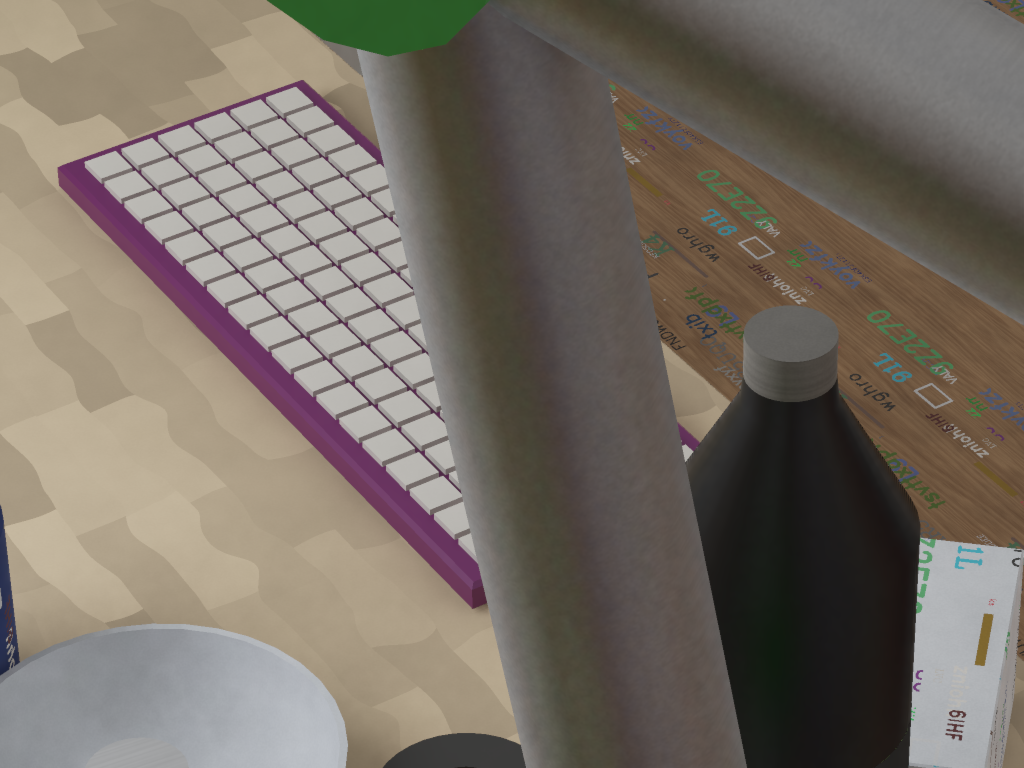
1. Tell me the distance from the viewpoint to the spot at pixel x=395, y=494.
179 cm
2. Depth reading at the bottle at pixel x=808, y=558?
139 cm
3. what depth is the spot at pixel x=699, y=414 at
186 cm
4. Taking depth into account, what's the distance between the bottle at pixel x=808, y=558 and the spot at pixel x=243, y=633?
41 cm
5. How far is the spot at pixel x=700, y=469 from me, looking through this camera?
141 cm
6. Estimate depth: the spot at pixel x=243, y=633.
175 cm
